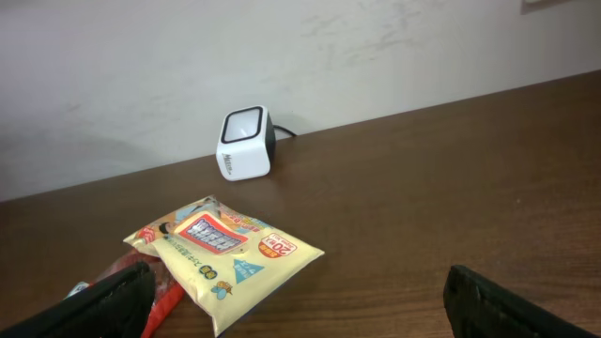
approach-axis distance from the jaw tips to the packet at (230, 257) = 16.8 centimetres.
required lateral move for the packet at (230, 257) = Left.
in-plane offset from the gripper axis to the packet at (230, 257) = Left 6.9 centimetres, down 13.7 centimetres.
